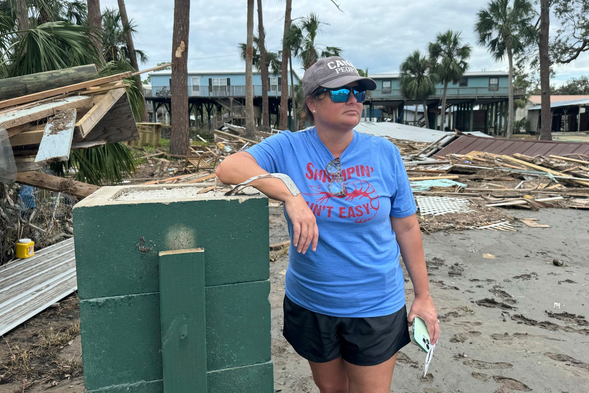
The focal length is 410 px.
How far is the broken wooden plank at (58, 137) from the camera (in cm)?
285.4
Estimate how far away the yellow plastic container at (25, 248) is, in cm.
539.8
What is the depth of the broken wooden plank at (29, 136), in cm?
312.7
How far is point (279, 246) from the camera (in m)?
6.40
